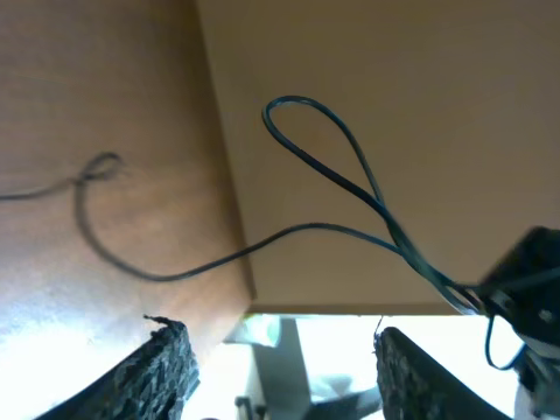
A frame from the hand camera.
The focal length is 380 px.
the spot at pixel [324, 19] camera distance ... 79.4 centimeters
the spot at pixel [286, 330] camera distance ... 272.9 centimeters
the spot at pixel [312, 34] camera distance ... 80.8 centimeters
the spot at pixel [204, 259] camera distance ... 76.6 centimeters
